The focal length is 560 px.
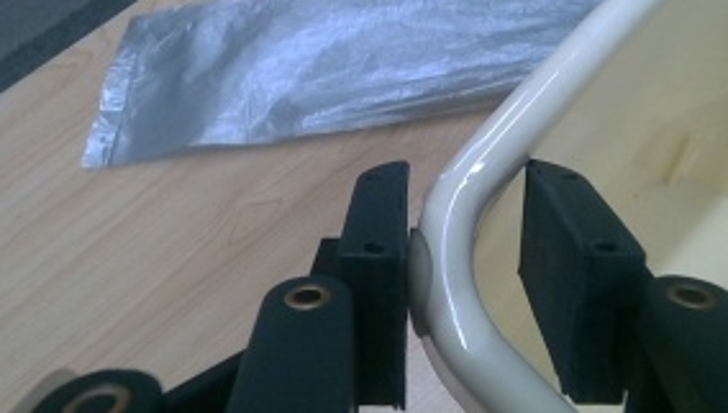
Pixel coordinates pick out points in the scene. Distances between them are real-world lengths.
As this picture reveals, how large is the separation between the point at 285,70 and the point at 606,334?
0.854 ft

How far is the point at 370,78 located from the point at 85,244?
0.537 feet

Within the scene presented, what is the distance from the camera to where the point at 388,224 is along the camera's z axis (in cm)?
8.2

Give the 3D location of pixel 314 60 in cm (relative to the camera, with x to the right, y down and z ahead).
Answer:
(-2.7, -8.0, 30.2)

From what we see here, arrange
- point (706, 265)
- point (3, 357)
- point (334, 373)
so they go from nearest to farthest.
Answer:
point (334, 373) < point (706, 265) < point (3, 357)

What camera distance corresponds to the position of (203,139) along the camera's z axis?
30.1 centimetres

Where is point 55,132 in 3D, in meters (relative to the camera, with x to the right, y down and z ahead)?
(-0.172, -0.042, 0.325)

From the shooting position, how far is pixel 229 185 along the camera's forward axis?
28.6 centimetres

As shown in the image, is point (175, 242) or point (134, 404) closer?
point (134, 404)

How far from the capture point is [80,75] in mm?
342

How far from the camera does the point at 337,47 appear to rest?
30.1 centimetres

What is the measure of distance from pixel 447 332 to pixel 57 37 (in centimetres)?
143.6

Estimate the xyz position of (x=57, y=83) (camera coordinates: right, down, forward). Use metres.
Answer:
(-0.181, -0.074, 0.342)

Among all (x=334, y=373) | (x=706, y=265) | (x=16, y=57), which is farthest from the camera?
(x=16, y=57)

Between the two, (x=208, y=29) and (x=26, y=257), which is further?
(x=208, y=29)

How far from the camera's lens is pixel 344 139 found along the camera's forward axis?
0.286 metres

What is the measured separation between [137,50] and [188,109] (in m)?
0.065

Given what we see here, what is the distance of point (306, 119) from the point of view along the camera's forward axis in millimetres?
292

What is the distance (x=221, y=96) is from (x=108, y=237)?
0.303ft

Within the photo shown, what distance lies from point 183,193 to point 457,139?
0.461 feet

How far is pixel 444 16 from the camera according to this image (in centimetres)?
29.2

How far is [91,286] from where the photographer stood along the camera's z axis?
0.275 meters

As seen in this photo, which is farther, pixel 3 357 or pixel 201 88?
pixel 201 88
